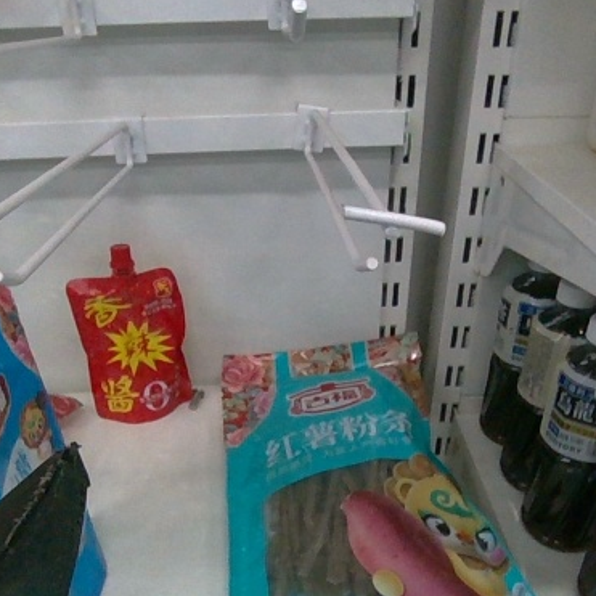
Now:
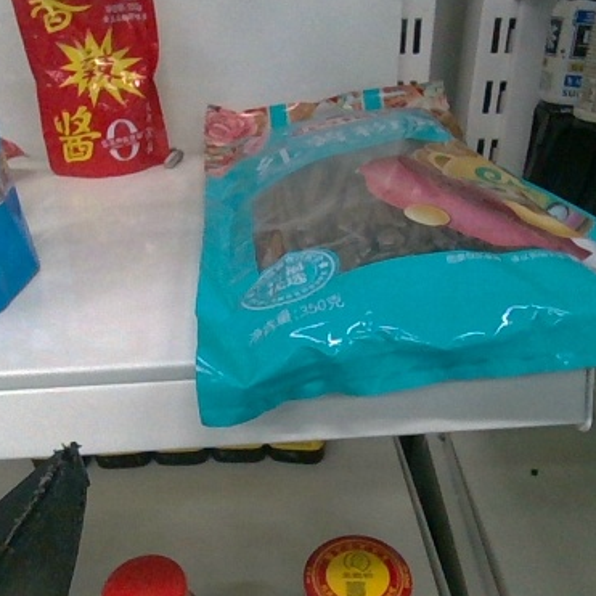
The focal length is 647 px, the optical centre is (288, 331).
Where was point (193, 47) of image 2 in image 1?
[212, 312]
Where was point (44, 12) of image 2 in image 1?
[95, 312]
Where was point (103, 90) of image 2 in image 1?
[141, 363]
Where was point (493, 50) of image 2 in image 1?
[458, 305]
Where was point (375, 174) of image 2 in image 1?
[354, 516]
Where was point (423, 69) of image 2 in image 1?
[401, 317]
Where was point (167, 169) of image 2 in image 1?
[192, 410]
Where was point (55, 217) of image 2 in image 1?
[109, 489]
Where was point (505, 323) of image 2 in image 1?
out of view
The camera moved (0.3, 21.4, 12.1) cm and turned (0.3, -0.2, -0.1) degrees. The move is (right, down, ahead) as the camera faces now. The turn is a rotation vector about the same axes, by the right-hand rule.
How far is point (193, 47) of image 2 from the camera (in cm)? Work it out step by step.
Same point in image 1: (212, 312)
Lens distortion: small
With the camera's turn undone = (212, 312) rotated by (-0.3, 0.2, 0.1) degrees = (214, 315)
Disparity in y = 315 - 47 = 268 px
Pixels from centre = 315 - 331 = -16 px
Depth = (focal length · move down - pixels from centre · move ahead) / disparity = (647 · 21.4 - (-16) · 12.1) / 268 = (13845.8 - (-193.6)) / 268 = 14039.4 / 268 = 52.4 cm
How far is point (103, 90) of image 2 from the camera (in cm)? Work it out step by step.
Same point in image 1: (141, 363)
Lens distortion: small
With the camera's turn undone = (141, 363) rotated by (-0.3, 0.2, 0.1) degrees = (143, 366)
Disparity in y = 366 - 90 = 276 px
Pixels from centre = 366 - 331 = 35 px
Depth = (focal length · move down - pixels from centre · move ahead) / disparity = (647 · 21.4 - 35 · 12.1) / 276 = (13845.8 - 423.5) / 276 = 13422.3 / 276 = 48.6 cm
